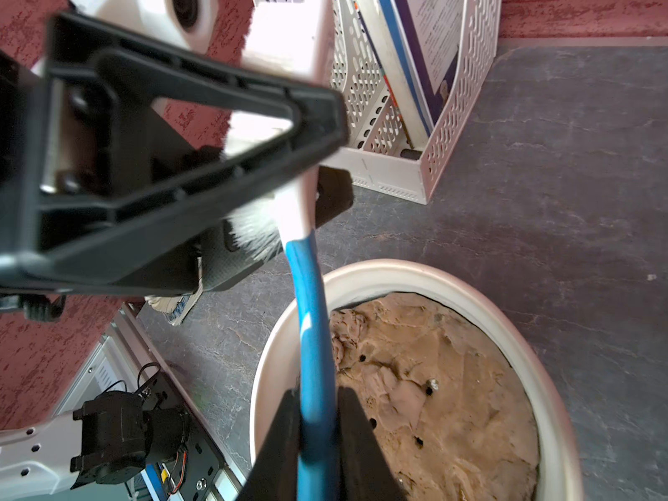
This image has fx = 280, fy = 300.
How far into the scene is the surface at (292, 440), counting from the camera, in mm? About 61 millimeters
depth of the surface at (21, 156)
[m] About 0.062 meters
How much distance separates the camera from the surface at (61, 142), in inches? About 2.4 inches
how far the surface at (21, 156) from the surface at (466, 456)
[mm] About 266 millimeters
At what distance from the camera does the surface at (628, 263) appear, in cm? About 30.5 centimeters
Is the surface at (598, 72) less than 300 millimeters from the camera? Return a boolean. False
